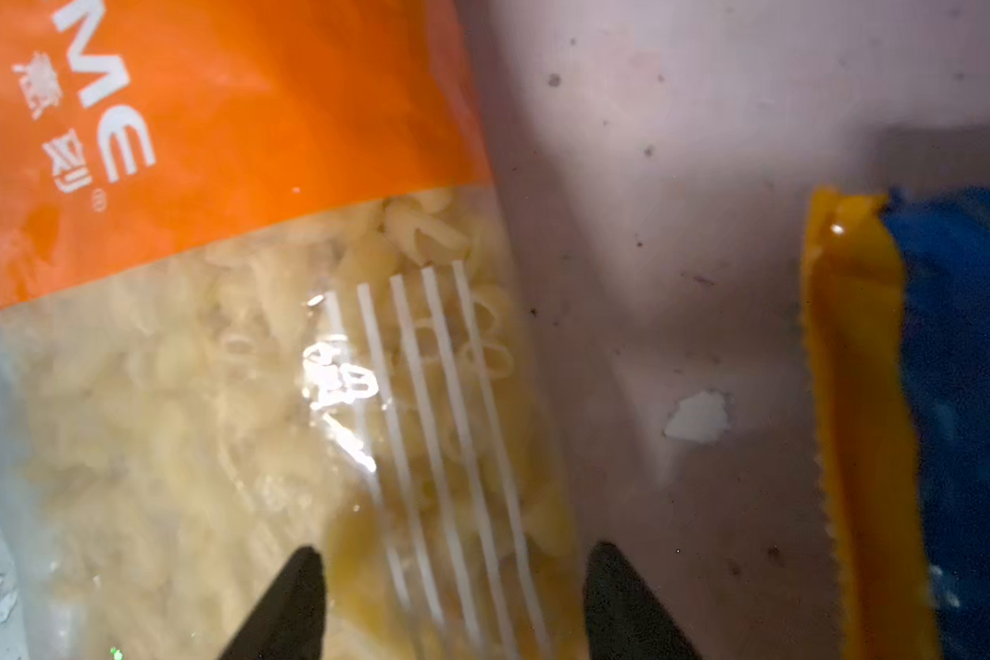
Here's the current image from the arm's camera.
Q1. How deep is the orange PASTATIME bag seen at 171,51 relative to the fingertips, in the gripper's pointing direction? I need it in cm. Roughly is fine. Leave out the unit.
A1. 4

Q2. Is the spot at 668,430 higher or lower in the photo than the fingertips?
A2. higher

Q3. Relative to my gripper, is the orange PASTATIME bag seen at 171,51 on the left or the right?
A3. left

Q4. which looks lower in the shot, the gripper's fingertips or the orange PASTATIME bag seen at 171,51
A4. the gripper's fingertips

